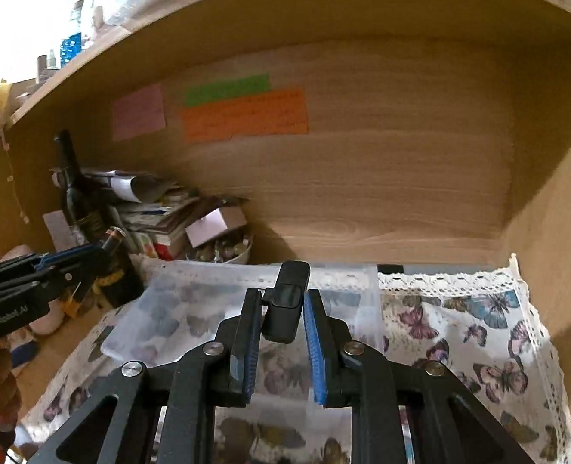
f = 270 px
(1) what depth is the surface at (x=268, y=310) at
[inches]
Solution: About 4.4 inches
(2) Give me the range from the camera to the surface at (x=290, y=205). [inches]
Solution: About 16.3 inches
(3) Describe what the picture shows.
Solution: A black gripper is in front of a white rectangular bin on a lace-edged butterfly-print cloth, inside a wooden alcove with a dark bottle, a stack of magazines and coloured sheets on the back wall.
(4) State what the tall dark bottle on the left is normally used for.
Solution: Holding wine
(5) How far does the camera sit from the surface at (x=363, y=327) in inches?
Solution: About 11.5 inches
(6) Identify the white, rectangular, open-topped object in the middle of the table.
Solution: It is a white plastic bin.
(7) For this image, determine the depth of the butterfly cloth at (x=481, y=336). [inches]
Solution: About 9.2 inches
